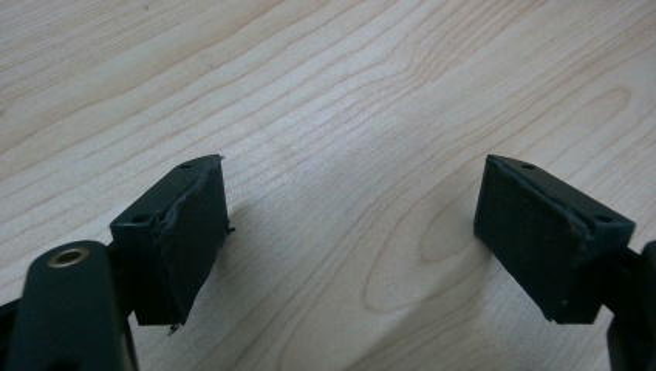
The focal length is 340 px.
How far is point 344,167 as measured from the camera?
10.9 cm

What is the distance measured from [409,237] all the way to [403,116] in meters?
0.044

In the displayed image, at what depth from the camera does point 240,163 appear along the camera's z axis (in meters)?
0.109

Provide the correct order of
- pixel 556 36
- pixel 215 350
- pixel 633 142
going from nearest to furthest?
pixel 215 350 → pixel 633 142 → pixel 556 36

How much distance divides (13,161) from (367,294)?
12.1 cm

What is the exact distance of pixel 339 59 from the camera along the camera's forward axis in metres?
0.129

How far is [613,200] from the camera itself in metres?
0.105

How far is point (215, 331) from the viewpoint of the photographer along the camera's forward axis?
0.088m

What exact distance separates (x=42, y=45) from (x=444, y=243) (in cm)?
16.5

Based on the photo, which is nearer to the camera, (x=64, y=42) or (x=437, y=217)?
(x=437, y=217)

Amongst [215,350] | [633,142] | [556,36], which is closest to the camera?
[215,350]

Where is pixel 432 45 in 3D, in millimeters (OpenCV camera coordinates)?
(41, -56, 132)

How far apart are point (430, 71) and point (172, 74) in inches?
3.82

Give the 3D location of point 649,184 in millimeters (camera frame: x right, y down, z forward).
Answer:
(103, 0, 107)

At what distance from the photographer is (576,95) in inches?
4.82

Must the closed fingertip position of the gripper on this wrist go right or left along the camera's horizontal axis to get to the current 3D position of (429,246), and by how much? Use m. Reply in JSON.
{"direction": "right", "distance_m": 0.020}

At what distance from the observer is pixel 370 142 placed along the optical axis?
0.371ft

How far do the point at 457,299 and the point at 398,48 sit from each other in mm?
94

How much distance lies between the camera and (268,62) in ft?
0.419

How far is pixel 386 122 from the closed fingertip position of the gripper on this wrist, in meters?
0.026

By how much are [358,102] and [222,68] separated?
53mm

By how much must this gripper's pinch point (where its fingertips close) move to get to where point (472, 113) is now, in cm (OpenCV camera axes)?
(4.1, -2.8, 0.7)

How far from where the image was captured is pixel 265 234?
0.327 feet

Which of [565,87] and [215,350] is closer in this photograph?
[215,350]

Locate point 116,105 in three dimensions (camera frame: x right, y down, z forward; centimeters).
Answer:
(-7.5, -2.8, 11.8)

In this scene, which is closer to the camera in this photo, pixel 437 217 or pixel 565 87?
pixel 437 217

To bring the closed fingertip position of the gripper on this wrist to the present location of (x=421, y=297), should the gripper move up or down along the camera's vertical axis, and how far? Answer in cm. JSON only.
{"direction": "down", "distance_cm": 2.9}
